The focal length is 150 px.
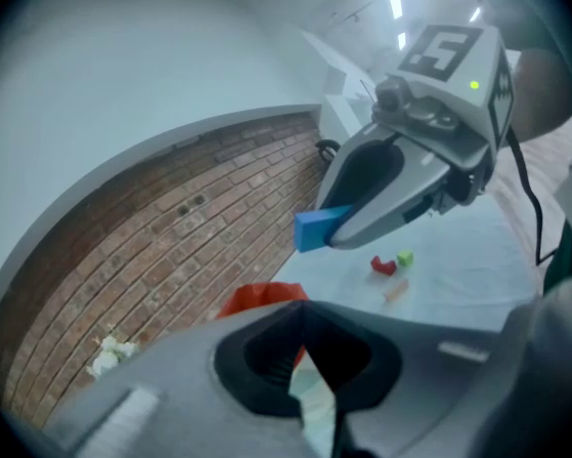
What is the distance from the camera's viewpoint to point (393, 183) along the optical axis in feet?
0.265

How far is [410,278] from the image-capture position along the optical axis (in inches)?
11.54

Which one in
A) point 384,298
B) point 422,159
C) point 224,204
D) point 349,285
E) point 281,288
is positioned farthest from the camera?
point 224,204

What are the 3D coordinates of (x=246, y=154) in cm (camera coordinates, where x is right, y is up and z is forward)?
(-19.3, 35.6, 68.5)

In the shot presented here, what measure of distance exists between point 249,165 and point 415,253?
0.728 m

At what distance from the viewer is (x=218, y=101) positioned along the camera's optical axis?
1.567 ft

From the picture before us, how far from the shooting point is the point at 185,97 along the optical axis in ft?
1.317

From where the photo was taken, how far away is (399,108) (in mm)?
76

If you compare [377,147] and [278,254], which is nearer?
[377,147]

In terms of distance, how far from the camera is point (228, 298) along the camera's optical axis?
1.826ft

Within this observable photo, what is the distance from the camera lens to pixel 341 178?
132mm

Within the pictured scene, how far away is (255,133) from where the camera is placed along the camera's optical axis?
0.727 metres

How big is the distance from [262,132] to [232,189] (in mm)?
388

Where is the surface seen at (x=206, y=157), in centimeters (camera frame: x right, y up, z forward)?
(-33.4, 29.5, 57.1)

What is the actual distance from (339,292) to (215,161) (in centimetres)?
67.2

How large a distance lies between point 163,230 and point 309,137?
3.374 feet

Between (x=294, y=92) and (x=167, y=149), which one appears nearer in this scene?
(x=167, y=149)

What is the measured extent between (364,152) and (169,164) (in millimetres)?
650

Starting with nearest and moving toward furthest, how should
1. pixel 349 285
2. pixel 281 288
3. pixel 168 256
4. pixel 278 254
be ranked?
pixel 281 288 < pixel 349 285 < pixel 168 256 < pixel 278 254

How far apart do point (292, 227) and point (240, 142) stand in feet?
1.614

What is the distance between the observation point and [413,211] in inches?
3.15

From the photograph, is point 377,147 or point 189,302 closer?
point 377,147

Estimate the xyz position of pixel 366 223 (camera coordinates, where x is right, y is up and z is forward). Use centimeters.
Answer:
(5.0, 0.3, 8.9)
